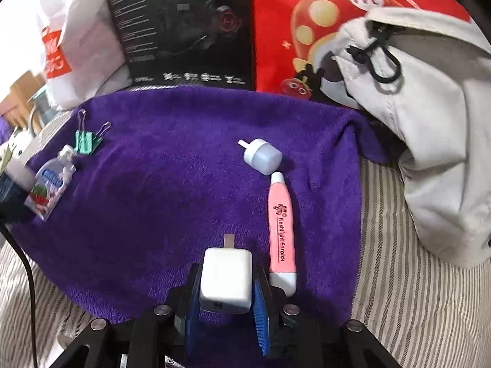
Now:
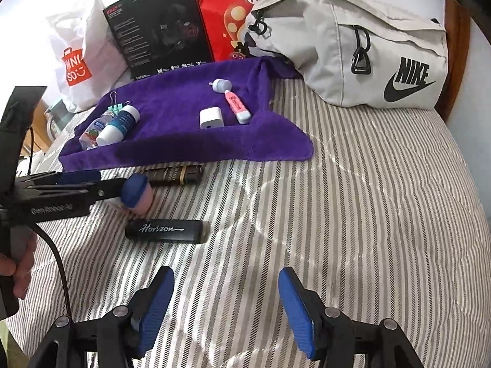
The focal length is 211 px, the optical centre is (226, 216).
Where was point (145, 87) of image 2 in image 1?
[137, 105]
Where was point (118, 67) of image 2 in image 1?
[112, 59]
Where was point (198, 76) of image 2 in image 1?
[224, 109]
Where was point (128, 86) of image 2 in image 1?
[113, 96]
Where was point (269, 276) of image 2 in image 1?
out of view
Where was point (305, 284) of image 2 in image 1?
out of view
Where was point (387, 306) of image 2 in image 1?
out of view
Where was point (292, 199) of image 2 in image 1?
out of view
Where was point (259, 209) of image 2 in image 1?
out of view
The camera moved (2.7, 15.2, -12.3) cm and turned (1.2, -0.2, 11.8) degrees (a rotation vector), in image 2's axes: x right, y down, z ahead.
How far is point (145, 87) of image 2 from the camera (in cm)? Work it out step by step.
Match in image 1: (137, 105)
Lens distortion: too large to triangulate
Depth ≈ 33.7 cm
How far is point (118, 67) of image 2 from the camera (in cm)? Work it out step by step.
Match in image 1: (112, 59)
Lens distortion: too large to triangulate
Depth ≈ 36.0 cm
